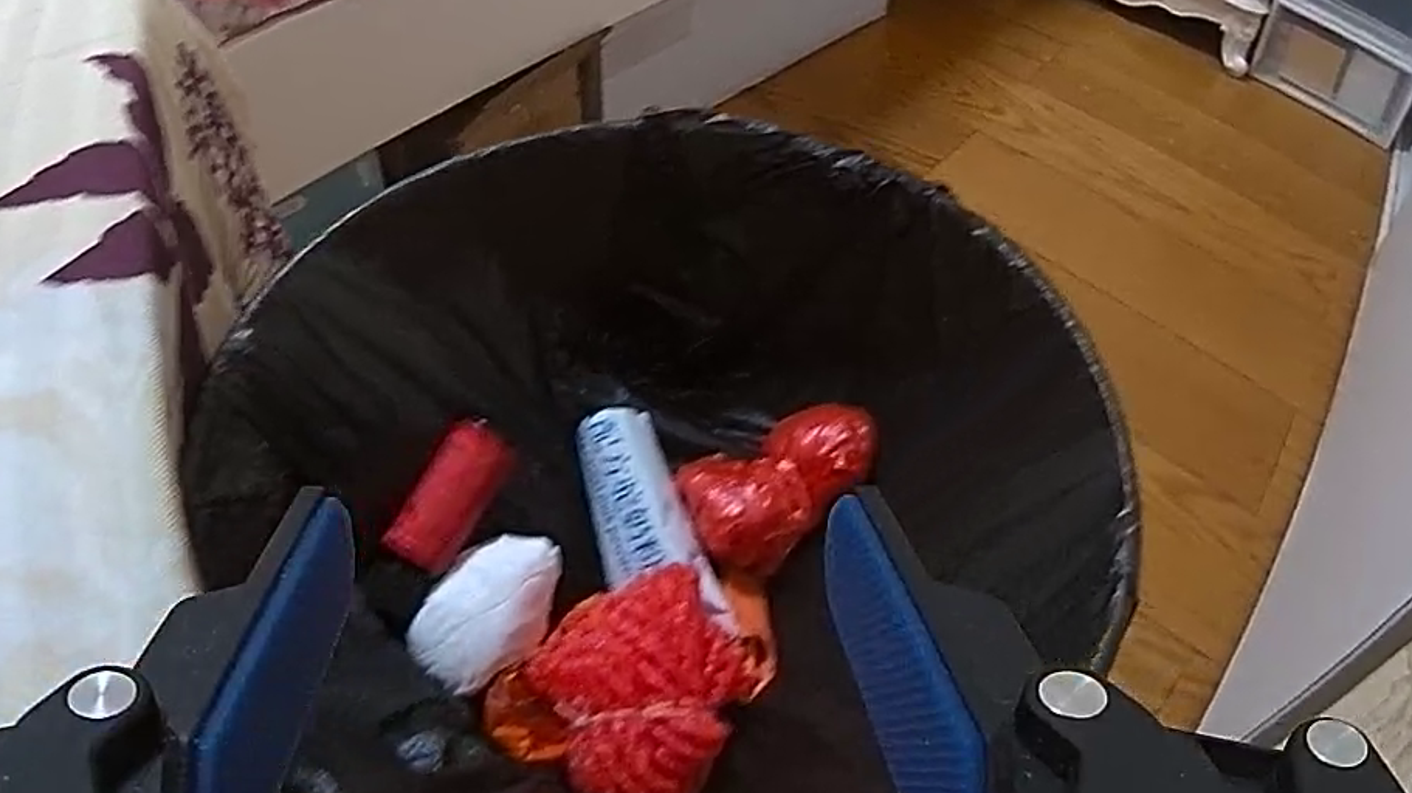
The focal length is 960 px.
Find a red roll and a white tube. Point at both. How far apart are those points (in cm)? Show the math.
Red roll: at (451, 488), depth ≈ 31.2 cm
White tube: at (637, 496), depth ≈ 33.0 cm
Difference across the image ≈ 6.3 cm
Depth difference = 33.0 - 31.2 = 1.8 cm
Distance = √(difference across the image² + depth difference²) = √(6.3² + 1.8²) = 6.6 cm
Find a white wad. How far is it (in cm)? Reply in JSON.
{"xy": [490, 604], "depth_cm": 29.6}
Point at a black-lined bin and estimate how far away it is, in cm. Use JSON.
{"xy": [1056, 387], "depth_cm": 27.0}
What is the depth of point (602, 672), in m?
0.26
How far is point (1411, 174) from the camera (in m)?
1.12
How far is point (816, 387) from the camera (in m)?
0.37
